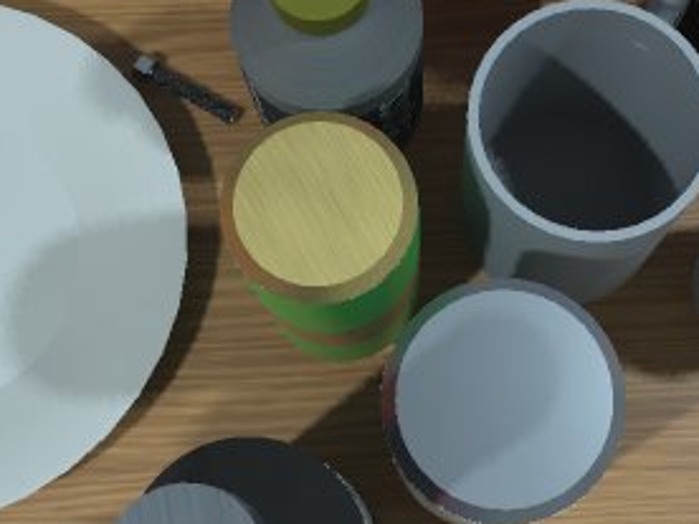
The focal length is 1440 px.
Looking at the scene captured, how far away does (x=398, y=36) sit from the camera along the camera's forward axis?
0.435 meters

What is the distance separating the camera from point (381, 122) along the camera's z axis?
0.470 metres

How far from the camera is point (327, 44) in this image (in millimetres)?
423

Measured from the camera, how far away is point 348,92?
1.431ft

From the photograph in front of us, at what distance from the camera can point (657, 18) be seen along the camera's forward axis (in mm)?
411

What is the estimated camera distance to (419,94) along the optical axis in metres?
0.494

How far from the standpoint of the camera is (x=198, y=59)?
1.758ft
